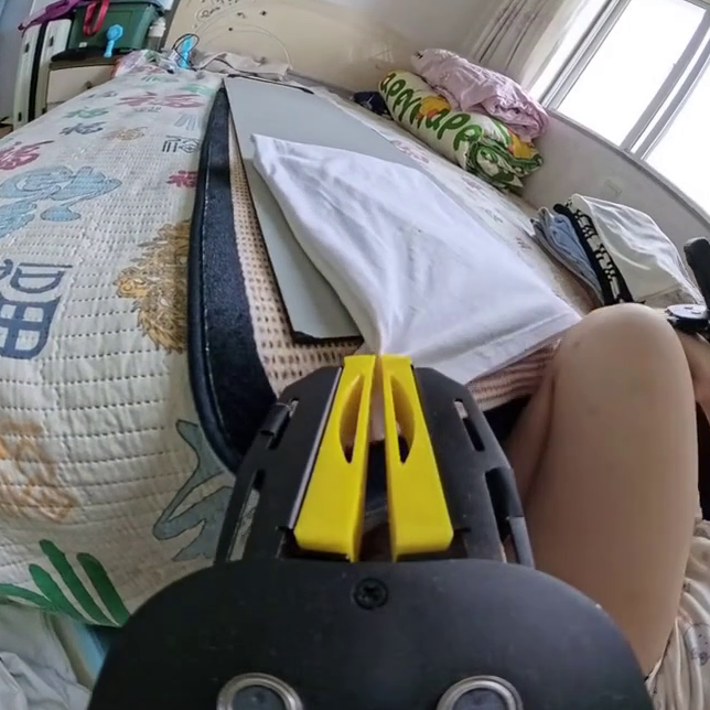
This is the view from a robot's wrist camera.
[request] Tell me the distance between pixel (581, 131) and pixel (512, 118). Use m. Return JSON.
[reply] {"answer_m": 0.64}
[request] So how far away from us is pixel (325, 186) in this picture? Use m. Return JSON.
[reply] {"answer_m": 0.49}
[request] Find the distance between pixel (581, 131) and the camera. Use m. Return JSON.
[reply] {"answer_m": 1.73}
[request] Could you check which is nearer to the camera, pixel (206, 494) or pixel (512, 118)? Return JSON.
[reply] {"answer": "pixel (206, 494)"}
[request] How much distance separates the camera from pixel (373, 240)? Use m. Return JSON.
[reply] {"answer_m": 0.42}
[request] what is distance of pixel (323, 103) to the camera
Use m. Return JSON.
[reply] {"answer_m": 1.55}
